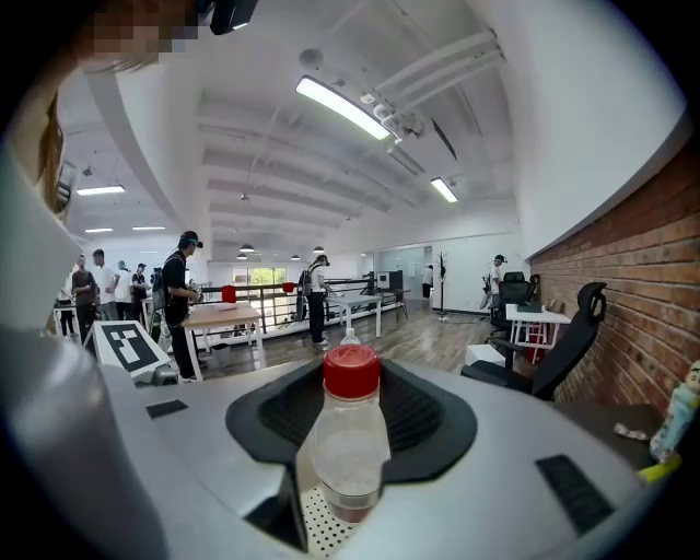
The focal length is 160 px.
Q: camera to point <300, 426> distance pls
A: The camera is 6.7 centimeters from point <300, 426>.
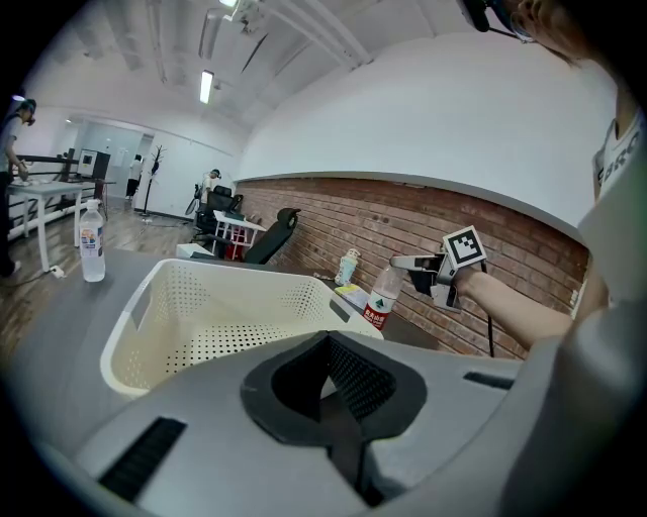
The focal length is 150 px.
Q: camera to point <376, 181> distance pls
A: The camera is 91.2 centimeters from point <376, 181>.
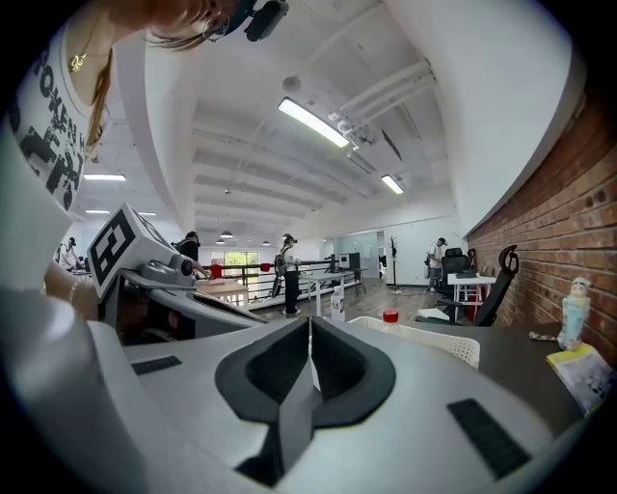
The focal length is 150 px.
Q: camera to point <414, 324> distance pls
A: The camera is 57.4 centimeters from point <414, 324>.
